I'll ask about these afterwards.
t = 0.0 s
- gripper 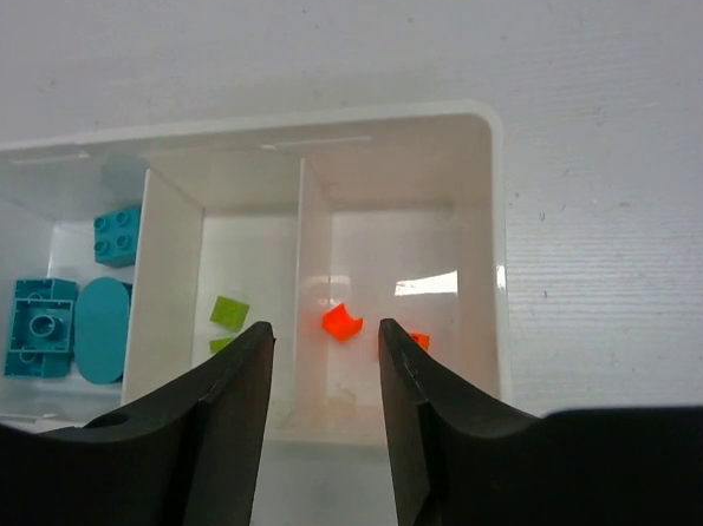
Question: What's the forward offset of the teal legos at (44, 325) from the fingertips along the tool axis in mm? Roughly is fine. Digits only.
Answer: 74

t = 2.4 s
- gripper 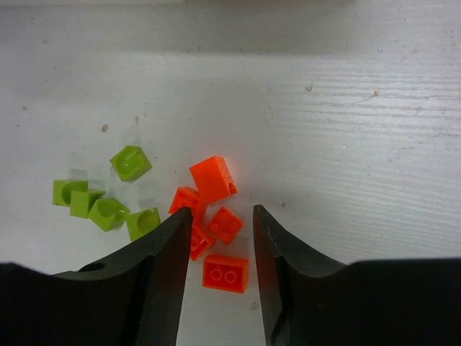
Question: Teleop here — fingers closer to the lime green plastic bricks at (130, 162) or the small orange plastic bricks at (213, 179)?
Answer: small orange plastic bricks

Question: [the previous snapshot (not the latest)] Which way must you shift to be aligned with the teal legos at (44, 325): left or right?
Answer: left

